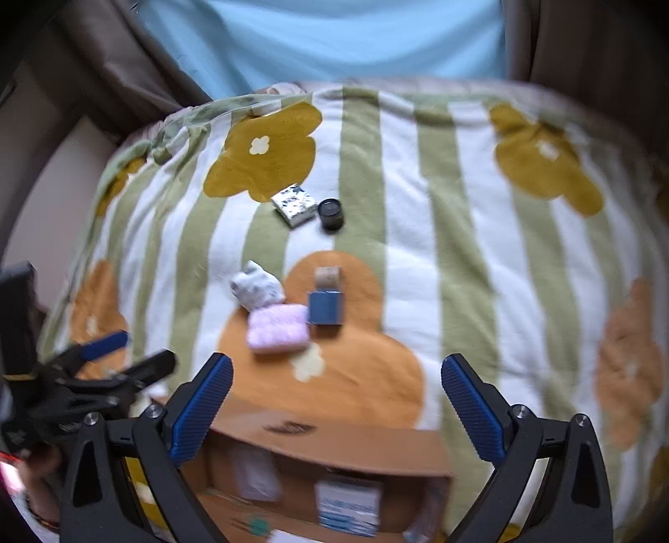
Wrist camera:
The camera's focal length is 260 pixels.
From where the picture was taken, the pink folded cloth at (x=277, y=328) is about 29 centimeters away.
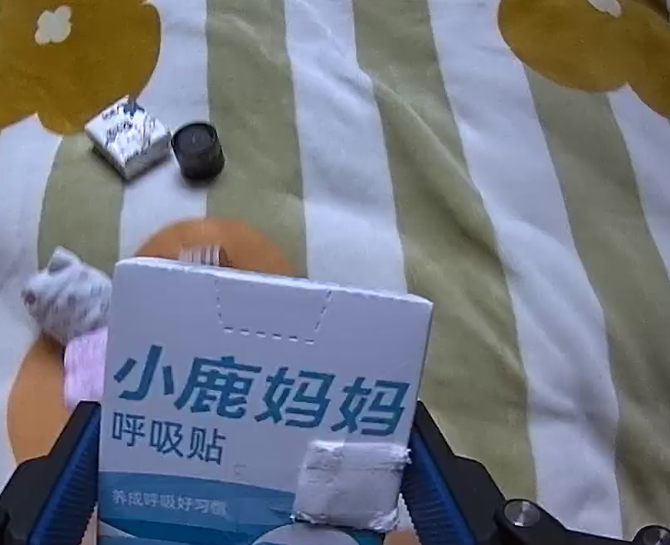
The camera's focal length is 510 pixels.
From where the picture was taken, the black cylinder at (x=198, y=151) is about 35 centimeters away.
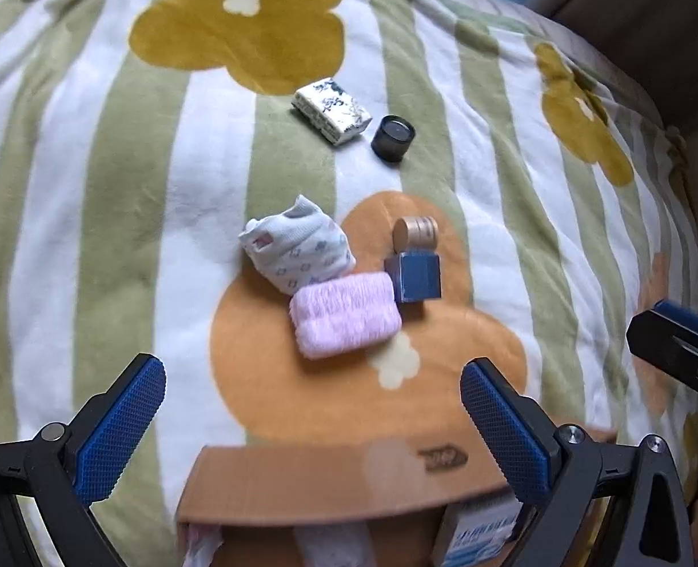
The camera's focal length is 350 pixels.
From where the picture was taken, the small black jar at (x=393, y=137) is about 30 centimeters away.
